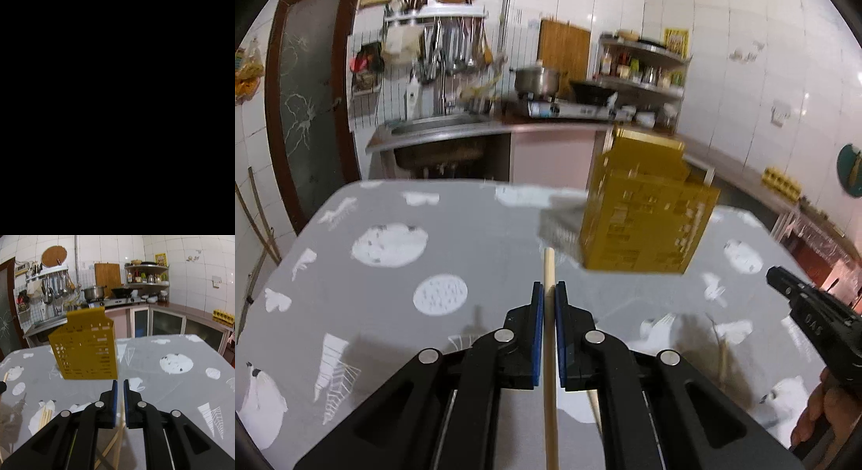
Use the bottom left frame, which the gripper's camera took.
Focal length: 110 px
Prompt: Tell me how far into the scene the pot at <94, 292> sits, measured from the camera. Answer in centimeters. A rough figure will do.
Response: Roughly 112 cm.

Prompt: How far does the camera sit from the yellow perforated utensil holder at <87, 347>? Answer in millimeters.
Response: Roughly 231 mm.

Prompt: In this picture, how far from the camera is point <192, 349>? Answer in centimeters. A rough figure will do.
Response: Roughly 36 cm.

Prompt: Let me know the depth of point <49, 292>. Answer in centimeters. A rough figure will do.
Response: Roughly 100 cm.

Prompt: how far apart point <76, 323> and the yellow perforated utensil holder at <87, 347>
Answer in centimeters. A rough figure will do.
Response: Roughly 9 cm.

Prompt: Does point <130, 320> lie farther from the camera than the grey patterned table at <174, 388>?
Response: Yes.

